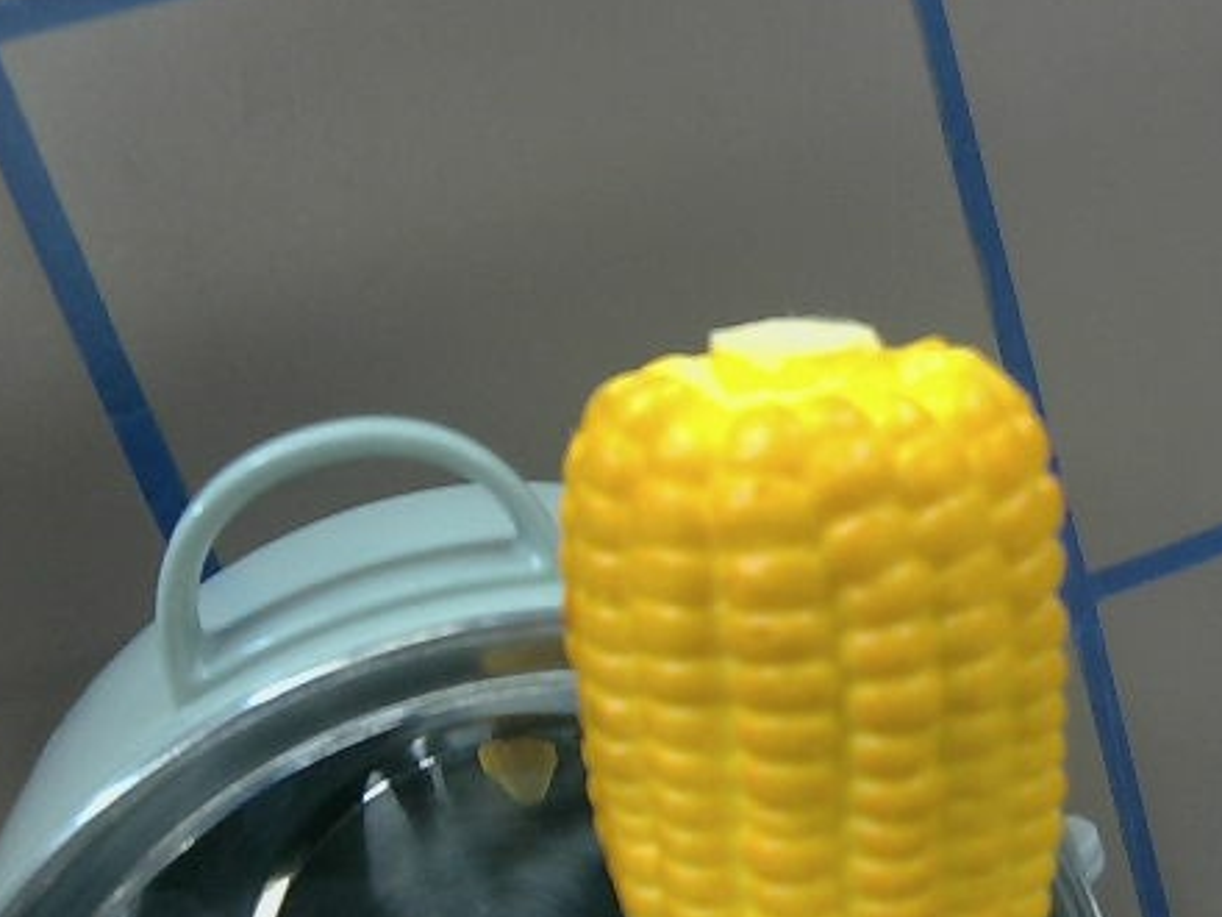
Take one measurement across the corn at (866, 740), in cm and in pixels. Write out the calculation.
Physical span ≈ 4.5 cm
Opposite edges: (584, 740), (1059, 740)
Span in pixels = 1059 - 584 = 475 px
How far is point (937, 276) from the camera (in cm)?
37.8
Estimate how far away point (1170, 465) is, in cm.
40.9
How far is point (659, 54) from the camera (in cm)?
34.6
